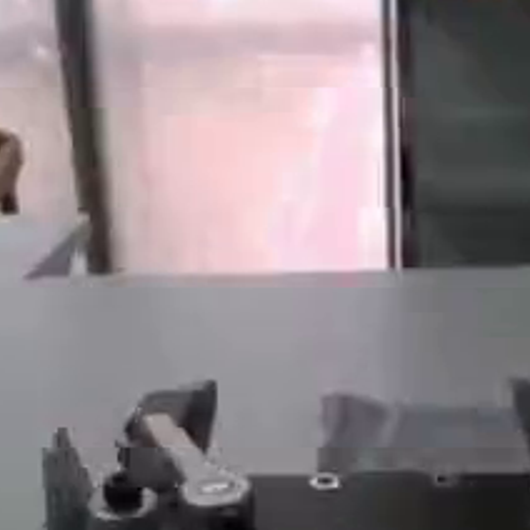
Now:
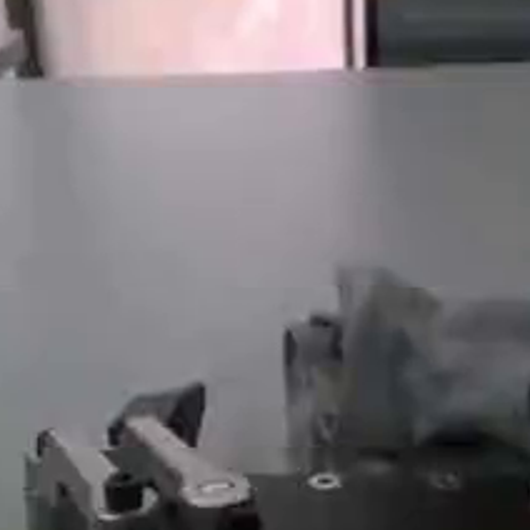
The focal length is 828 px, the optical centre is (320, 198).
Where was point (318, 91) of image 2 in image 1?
[350, 294]
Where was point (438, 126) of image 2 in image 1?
[453, 340]
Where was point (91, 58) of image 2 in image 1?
[150, 201]
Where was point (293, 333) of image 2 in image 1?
out of view
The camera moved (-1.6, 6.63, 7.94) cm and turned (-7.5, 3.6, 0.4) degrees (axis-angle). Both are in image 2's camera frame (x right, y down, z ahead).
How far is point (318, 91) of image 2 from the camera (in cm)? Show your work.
Same point in image 1: (350, 294)
Lens distortion: small
With the camera's turn undone = (350, 294) rotated by (7.5, -3.6, -0.4) degrees = (298, 185)
Disparity in y = 185 − 91 = 94 px
Pixels from centre = 185 − 198 = -13 px
Depth = (focal length × move down − pixels from centre × move ahead) ÷ disparity = (828 × 6.63 − (-13) × 7.94) ÷ 94 = (5489.64 − (-103.22)) ÷ 94 = 5592.86 ÷ 94 = 59.5 cm
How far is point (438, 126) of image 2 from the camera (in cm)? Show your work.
Same point in image 1: (453, 340)
Lens distortion: small
With the camera's turn undone = (453, 340) rotated by (7.5, -3.6, -0.4) degrees = (399, 229)
Disparity in y = 229 − 126 = 103 px
Pixels from centre = 229 − 198 = 31 px
Depth = (focal length × move down − pixels from centre × move ahead) ÷ disparity = (828 × 6.63 − 31 × 7.94) ÷ 103 = (5489.64 − 246.14) ÷ 103 = 5243.5 ÷ 103 = 50.9 cm
